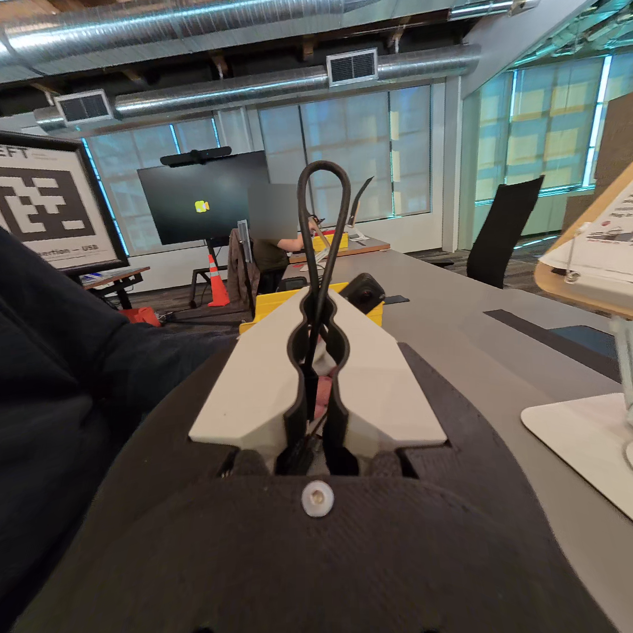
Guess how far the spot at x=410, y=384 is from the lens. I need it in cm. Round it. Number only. 8
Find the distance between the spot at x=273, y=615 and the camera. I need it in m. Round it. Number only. 0.04
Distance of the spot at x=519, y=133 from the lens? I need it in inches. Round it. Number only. 175
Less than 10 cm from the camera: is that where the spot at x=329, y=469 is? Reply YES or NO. NO
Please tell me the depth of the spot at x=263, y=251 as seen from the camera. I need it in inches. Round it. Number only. 89
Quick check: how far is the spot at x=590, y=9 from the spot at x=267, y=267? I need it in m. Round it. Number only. 4.64
